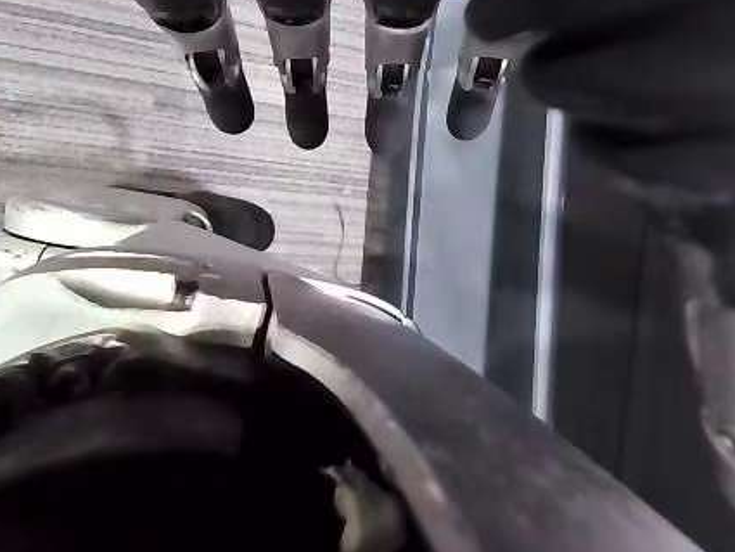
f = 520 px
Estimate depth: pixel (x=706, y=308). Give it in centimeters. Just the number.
8.6
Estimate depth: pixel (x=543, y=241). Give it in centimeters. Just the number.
60.1
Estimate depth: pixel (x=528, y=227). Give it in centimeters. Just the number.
59.2
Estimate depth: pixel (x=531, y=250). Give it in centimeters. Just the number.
59.8
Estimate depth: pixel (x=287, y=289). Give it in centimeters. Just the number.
12.7
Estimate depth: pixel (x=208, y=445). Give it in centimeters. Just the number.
7.7
